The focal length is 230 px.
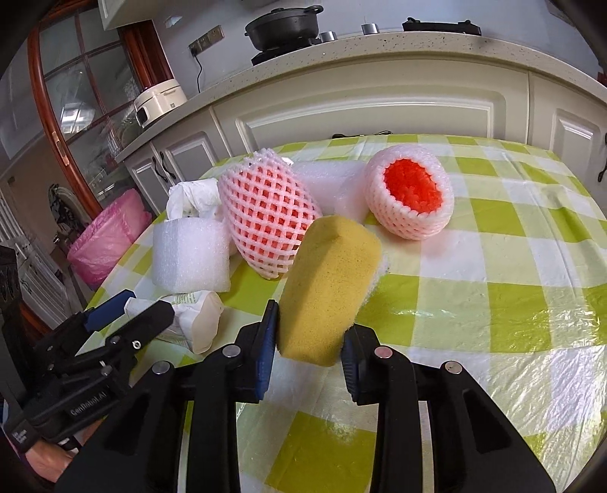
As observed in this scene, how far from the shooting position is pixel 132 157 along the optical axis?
793mm

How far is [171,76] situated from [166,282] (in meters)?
1.541

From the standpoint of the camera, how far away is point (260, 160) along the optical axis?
0.185 m

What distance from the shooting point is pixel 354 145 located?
1.248 feet

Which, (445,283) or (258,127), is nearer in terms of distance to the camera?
(445,283)

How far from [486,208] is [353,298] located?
0.200m

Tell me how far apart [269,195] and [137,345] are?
0.143 metres

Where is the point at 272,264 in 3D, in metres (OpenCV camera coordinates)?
(-0.027, 0.011, 0.189)

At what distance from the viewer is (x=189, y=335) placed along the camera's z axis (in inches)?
5.73

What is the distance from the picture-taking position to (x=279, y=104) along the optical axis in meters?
0.445

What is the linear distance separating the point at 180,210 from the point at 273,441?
0.253m

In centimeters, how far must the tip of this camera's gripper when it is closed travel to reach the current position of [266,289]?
7.7

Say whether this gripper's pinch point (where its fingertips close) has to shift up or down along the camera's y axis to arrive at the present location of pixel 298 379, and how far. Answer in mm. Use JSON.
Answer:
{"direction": "down", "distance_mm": 46}

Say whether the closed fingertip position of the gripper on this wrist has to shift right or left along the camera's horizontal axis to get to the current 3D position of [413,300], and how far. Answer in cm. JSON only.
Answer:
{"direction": "right", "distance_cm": 7.5}

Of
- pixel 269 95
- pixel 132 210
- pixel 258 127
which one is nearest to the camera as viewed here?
pixel 132 210

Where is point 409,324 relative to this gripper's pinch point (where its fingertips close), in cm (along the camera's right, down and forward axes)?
(6.8, 1.2, 1.0)

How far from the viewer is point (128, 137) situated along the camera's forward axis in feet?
3.167

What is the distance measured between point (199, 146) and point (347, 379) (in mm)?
741

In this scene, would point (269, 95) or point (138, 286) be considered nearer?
point (138, 286)

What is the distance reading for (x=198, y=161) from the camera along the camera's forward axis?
67.1 cm

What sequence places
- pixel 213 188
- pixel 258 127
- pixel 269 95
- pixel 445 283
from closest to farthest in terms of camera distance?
pixel 445 283, pixel 213 188, pixel 269 95, pixel 258 127

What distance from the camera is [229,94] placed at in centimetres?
43.3

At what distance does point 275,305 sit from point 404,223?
0.107 m

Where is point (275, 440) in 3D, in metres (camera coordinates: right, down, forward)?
(-0.018, 0.115, 0.107)

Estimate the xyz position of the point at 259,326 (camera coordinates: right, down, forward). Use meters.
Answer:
(-0.020, 0.034, 0.099)

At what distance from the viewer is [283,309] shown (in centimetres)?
11.1

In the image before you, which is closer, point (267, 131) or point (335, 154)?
point (335, 154)
